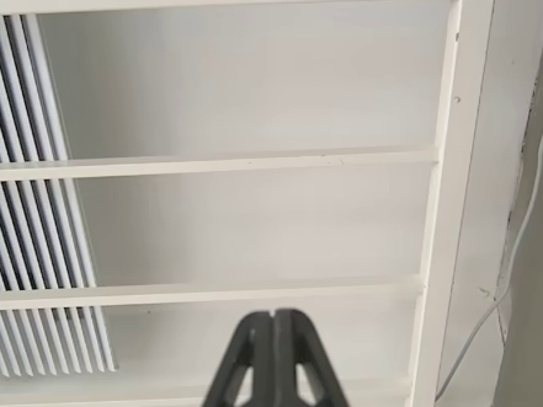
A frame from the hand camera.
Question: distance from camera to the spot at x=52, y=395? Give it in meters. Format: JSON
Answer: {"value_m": 0.990}

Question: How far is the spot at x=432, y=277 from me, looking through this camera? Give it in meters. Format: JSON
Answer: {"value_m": 0.853}

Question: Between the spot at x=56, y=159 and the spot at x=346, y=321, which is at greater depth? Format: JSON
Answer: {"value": "spot at x=346, y=321"}

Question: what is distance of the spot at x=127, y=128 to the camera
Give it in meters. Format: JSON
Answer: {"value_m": 1.026}

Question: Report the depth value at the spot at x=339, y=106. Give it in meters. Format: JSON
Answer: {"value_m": 1.019}

